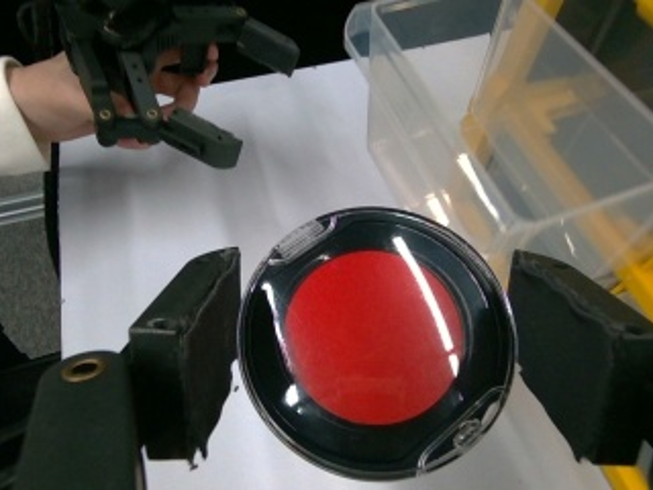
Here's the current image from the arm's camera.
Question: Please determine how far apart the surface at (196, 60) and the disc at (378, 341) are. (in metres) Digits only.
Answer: 0.284

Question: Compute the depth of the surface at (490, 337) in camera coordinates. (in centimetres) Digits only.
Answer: 8.0

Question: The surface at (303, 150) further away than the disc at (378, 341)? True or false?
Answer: true

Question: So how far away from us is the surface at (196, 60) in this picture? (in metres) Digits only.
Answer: 0.304

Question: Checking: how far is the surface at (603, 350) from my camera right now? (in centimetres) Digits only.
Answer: 6.7

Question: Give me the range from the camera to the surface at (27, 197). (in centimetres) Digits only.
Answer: 115.6

